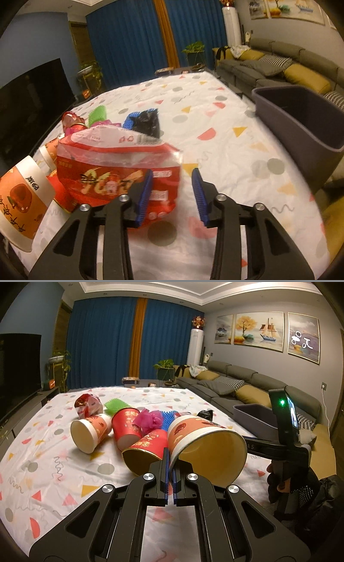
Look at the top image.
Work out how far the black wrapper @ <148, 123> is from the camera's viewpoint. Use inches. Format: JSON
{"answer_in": 6.3}
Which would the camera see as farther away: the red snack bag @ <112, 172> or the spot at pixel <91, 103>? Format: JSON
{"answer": "spot at pixel <91, 103>"}
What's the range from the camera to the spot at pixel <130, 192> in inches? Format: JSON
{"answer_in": 3.4}
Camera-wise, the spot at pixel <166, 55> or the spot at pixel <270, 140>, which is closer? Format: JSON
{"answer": "spot at pixel <270, 140>"}
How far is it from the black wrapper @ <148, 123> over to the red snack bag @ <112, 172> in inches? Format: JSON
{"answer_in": 2.9}
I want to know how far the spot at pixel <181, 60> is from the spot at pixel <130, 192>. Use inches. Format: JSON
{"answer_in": 129.2}
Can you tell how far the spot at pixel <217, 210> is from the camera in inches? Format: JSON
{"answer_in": 2.7}
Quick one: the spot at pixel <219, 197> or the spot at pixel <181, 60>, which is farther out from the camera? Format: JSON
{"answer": "spot at pixel <181, 60>"}
